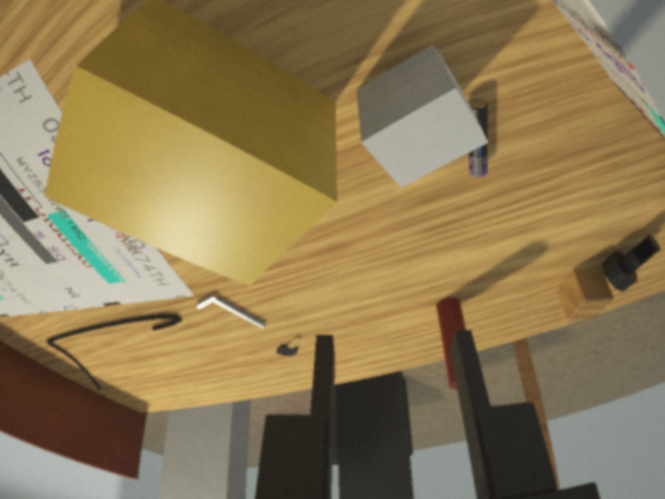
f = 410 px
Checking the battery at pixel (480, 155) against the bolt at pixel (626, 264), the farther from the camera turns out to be the bolt.
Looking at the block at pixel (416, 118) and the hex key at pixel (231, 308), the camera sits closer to the block.
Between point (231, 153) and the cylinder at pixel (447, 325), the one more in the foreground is point (231, 153).
